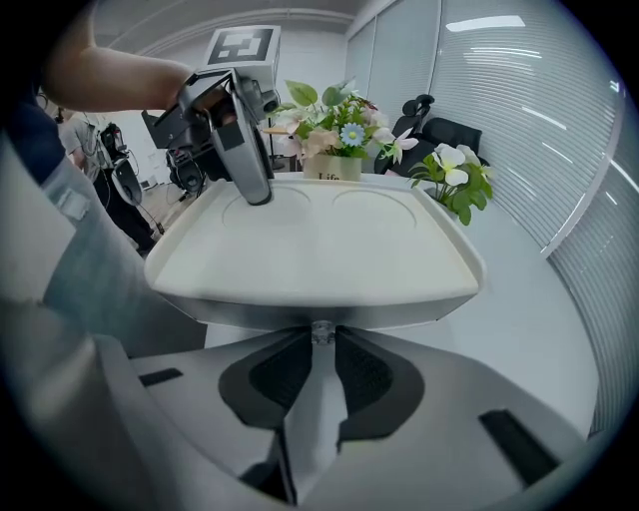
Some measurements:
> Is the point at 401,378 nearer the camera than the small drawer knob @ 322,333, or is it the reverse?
The point at 401,378 is closer.
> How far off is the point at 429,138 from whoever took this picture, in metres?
Roughly 0.623 m from the viewpoint.
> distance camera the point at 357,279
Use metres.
Approximately 0.085 m.
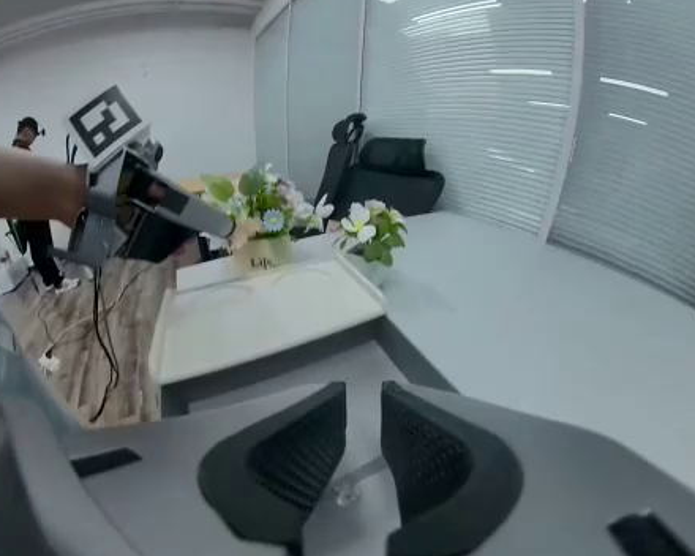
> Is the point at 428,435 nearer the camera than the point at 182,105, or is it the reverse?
The point at 428,435 is closer.
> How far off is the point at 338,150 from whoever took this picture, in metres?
Roughly 1.202 m from the viewpoint.
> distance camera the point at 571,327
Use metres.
Approximately 0.311 m.
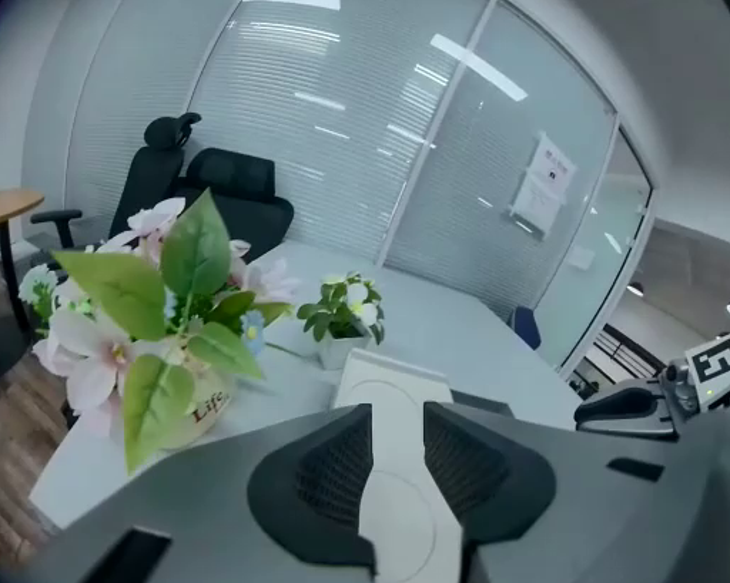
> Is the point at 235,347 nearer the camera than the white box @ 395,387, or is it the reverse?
The point at 235,347 is closer.
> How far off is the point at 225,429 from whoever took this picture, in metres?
Roughly 0.184 m from the viewpoint.
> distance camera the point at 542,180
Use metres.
Approximately 0.844 m.
